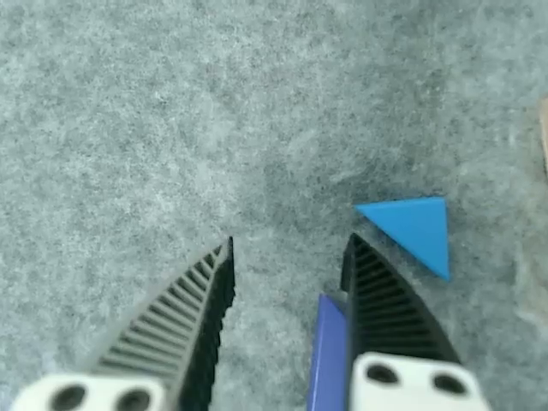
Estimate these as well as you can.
measured depth of pixel <469, 294>: 15.2 cm
closest to lens, pixel <193, 66> or pixel <132, 363>: Pixel <132, 363>
pixel <144, 157> distance to camera: 16.3 cm
the light blue triangle seen at <413, 232> distance from viewpoint: 14.8 cm
